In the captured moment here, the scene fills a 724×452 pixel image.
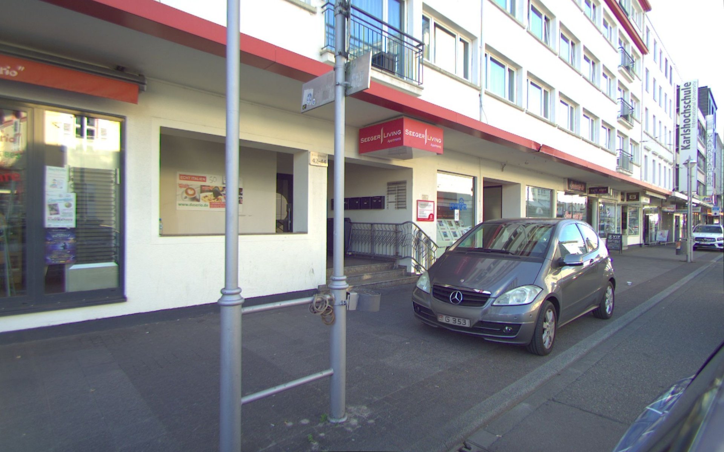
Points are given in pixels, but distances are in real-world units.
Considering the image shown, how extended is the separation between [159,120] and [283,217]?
13.4 feet

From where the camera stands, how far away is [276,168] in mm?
10584

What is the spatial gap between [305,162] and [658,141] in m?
32.3

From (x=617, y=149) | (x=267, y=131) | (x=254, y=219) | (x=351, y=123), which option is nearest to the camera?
(x=351, y=123)

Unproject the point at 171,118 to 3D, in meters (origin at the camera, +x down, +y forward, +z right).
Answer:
(-1.43, 5.38, -2.67)

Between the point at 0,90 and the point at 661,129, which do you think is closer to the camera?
the point at 0,90

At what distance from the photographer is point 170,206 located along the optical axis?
7.26 metres

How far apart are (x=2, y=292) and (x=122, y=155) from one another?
254cm

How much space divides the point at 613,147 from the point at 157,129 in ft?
77.3

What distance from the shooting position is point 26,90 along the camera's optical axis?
4321 mm

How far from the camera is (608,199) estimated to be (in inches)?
779

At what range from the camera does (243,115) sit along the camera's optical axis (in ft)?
7.45

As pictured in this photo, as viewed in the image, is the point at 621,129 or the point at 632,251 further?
the point at 621,129

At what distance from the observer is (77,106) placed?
15.3 feet

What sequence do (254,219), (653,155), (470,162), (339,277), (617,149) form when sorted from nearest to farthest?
(339,277), (254,219), (470,162), (617,149), (653,155)

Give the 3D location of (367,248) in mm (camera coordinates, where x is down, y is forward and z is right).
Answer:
(714, 10196, 291)

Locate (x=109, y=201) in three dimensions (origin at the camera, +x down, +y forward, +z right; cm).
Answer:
(-26, 504, -333)

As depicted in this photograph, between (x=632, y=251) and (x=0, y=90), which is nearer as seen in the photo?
(x=0, y=90)

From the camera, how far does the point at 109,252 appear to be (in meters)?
5.02

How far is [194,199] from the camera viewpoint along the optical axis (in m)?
7.58

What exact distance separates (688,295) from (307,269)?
26.7ft

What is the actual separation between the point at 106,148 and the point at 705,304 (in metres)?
10.5

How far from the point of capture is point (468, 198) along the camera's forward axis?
37.2ft
